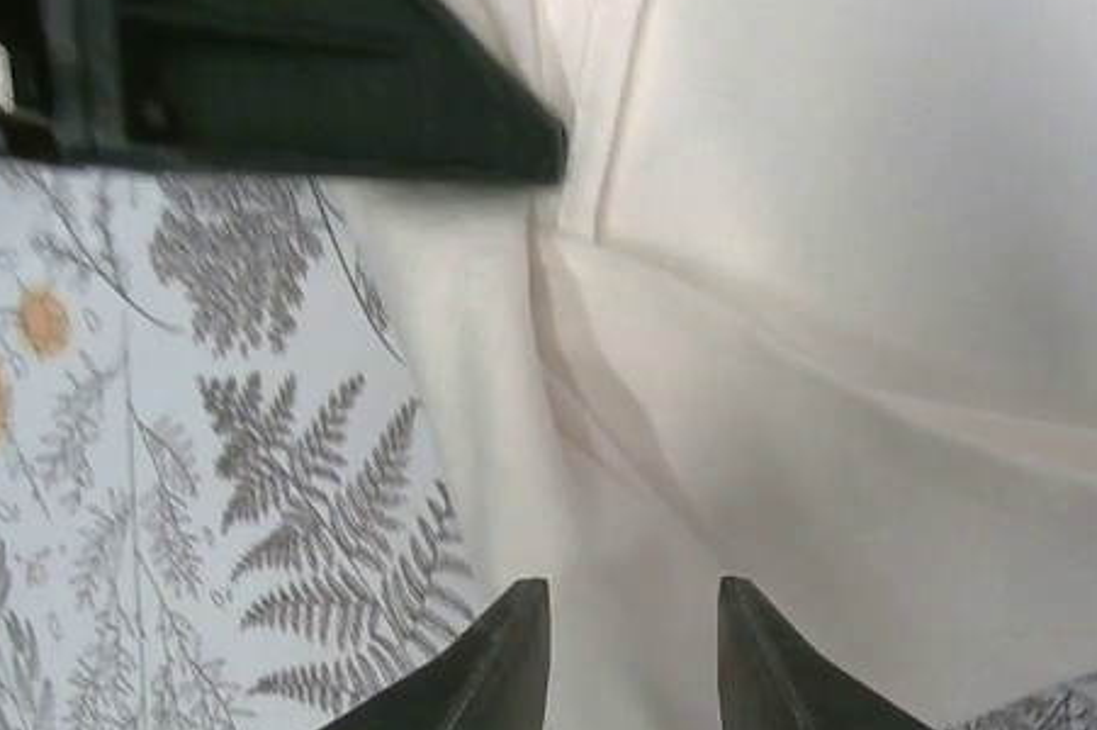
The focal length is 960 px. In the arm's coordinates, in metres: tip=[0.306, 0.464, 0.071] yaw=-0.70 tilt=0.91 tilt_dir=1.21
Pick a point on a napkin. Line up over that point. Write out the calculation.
Napkin: at (957, 251)
Going straight down, the gripper lands at: (727, 565)
Error right in the image ≈ 0.043 m
Error up in the image ≈ 0.059 m
Image right, in the arm's axes = (cos(yaw), sin(yaw)) = (cos(-0.70), sin(-0.70)) = (0.765, -0.644)
Image up, in the arm's axes = (-sin(yaw), cos(yaw)) = (0.644, 0.765)
Move = error right · image right + error up · image up = 0.043 · (0.765, -0.644) + 0.059 · (0.644, 0.765) = (0.071, 0.017) m
New position = tip + move = (0.306, 0.464) + (0.071, 0.017) = (0.377, 0.481) m
Length of the move = √(0.071² + 0.017²) = 0.073 m
Lined up already (within 0.02 m)? 0.073 ≥ 0.02, so no
